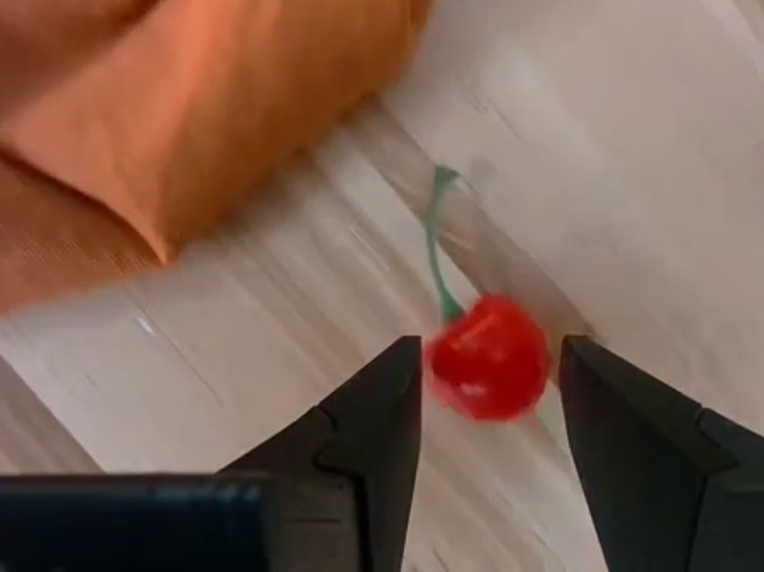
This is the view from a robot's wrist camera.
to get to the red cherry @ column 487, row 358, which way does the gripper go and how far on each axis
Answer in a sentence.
The gripper-frame move from the fingertips to the red cherry @ column 487, row 358 is 0.3cm left, 0.0cm up and 0.2cm forward.
